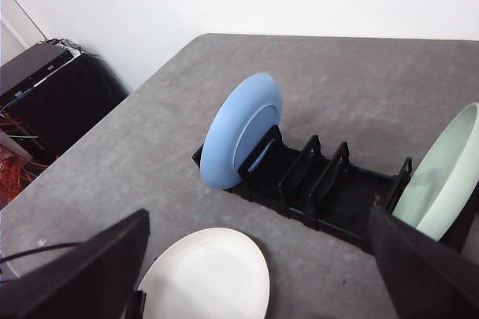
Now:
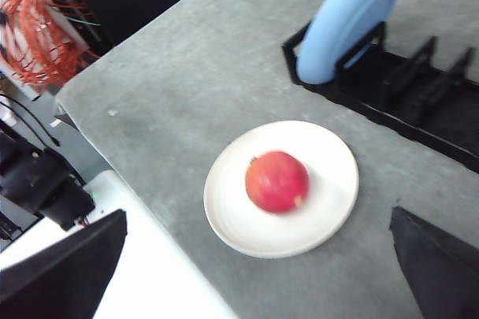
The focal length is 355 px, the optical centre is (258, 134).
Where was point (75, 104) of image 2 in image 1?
[5, 237]
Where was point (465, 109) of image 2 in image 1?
[355, 193]
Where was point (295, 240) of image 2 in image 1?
out of view
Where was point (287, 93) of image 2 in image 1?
[208, 196]
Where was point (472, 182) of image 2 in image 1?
[368, 264]
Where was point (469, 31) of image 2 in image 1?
[353, 118]
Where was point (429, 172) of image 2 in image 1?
[333, 260]
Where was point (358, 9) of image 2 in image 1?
[243, 127]
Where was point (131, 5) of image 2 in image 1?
[69, 113]
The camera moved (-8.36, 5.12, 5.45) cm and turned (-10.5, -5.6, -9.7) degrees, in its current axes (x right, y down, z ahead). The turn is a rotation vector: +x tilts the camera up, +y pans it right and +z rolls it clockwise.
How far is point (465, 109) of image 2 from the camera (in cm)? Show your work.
Match in image 1: (355, 193)
Lens distortion: small
Without the rotation = (355, 193) rotated by (10.5, 5.6, 9.7) degrees = (385, 147)
Disparity in x = 385 - 465 = -80 px
Pixels from centre = 385 - 258 = 127 px
Depth = (focal length * move right - pixels from centre * move ahead) / disparity = (355 * (-8.36) - 127 * 5.45) / (-80) = (-2967.8 - 692.15) / (-80) = -3659.95 / (-80) = 45.7 cm
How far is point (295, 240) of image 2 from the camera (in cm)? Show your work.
Match in image 1: out of view, so can't triangulate
Depth by eye ≈ 41.5 cm
